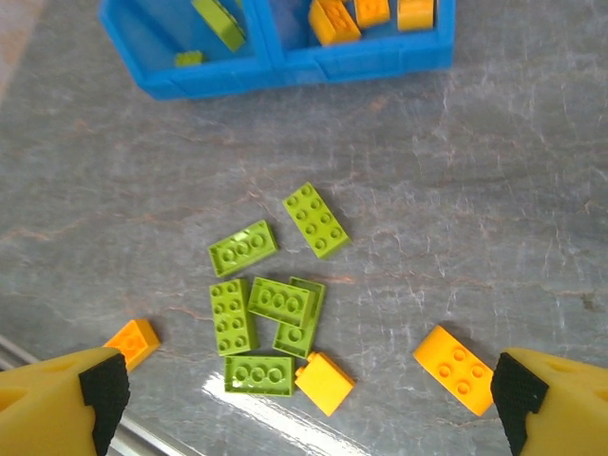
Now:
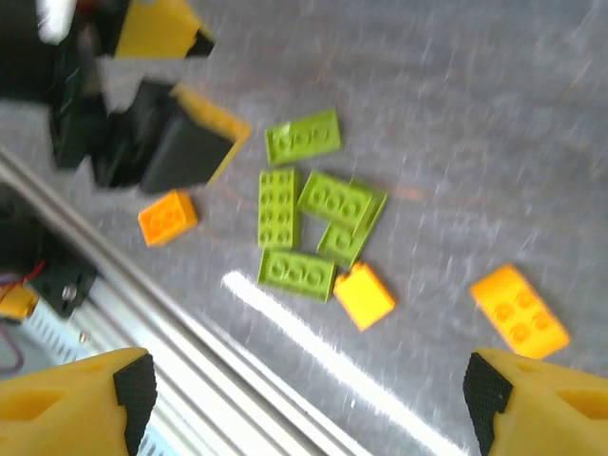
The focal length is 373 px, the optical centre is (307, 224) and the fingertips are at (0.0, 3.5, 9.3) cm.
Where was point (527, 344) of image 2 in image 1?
[471, 394]
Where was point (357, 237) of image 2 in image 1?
[306, 328]
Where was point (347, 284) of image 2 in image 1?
[306, 374]
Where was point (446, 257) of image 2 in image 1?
[387, 329]
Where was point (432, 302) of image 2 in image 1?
[386, 373]
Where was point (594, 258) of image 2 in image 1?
[506, 303]
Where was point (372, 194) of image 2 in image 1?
[309, 286]
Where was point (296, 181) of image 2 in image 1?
[244, 288]
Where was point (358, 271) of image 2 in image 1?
[314, 359]
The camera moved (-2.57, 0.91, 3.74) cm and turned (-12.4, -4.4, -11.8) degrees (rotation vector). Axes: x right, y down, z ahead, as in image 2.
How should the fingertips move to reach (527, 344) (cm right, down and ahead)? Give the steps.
Same point in image 1: (471, 394)
Lens distortion: small
Without the rotation = (471, 394) rotated by (12.4, 4.4, 11.8) degrees = (463, 339)
Disparity in x = 463 − 527 = -64 px
Pixels from centre = 463 − 307 = 156 px
Depth = (focal length × move right − pixels from centre × move ahead) / disparity = (373 × (-2.57) − 156 × 3.74) / (-64) = (-958.61 − 583.44) / (-64) = -1542.05 / (-64) = 24.1 cm
Right of the camera ≈ 14.4 cm
Down from the camera ≈ 7.8 cm
Offset = (right, down, depth) − fingertips = (14.4, 7.8, 24.1) − (0.0, 3.5, 9.3) = (14.4, 4.3, 14.8) cm
Between the fingers? no
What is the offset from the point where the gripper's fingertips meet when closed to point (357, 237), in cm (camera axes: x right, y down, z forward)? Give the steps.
Same point in image 1: (306, 328)
Lens distortion: small
Without the rotation = (306, 328) rotated by (12.4, 4.4, 11.8) degrees = (322, 246)
Disparity in x = 322 − 357 = -35 px
Pixels from centre = 322 − 307 = 15 px
Depth = (focal length × move right − pixels from centre × move ahead) / disparity = (373 × (-2.57) − 15 × 3.74) / (-35) = (-958.61 − 56.1) / (-35) = -1014.71 / (-35) = 29.0 cm
Right of the camera = (x − centre x) × depth / focal length = (357 − 307) × 29.0 / 373 = 3.9 cm
Down from the camera = (y − centre y) × depth / focal length = (237 − 224) × 29.0 / 373 = 1.0 cm
Offset = (right, down, depth) − fingertips = (3.9, 1.0, 29.0) − (0.0, 3.5, 9.3) = (3.9, -2.5, 19.7) cm
Between the fingers? no
